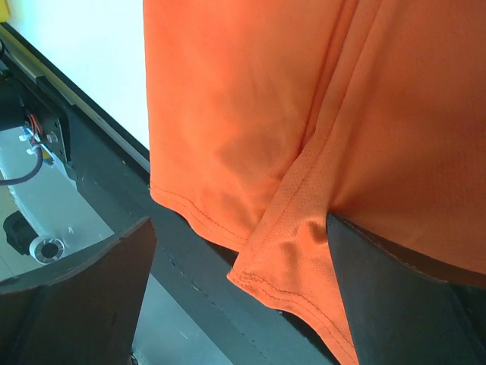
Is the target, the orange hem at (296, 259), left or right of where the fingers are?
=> right
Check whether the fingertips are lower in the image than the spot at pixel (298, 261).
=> no
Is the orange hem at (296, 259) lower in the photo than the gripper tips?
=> yes
